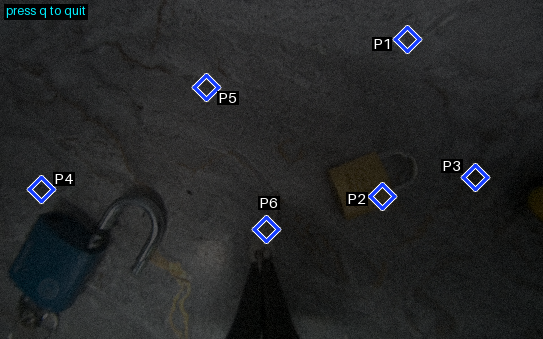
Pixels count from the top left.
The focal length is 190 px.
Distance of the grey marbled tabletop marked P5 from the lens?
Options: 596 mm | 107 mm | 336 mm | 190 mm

107 mm

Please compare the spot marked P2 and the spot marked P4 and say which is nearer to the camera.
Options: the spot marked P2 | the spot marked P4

the spot marked P2

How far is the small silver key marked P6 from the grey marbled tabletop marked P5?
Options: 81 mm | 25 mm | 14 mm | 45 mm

81 mm

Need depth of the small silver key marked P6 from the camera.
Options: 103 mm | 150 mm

103 mm

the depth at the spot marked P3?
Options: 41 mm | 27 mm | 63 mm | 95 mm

95 mm

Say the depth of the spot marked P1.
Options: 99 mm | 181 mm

99 mm

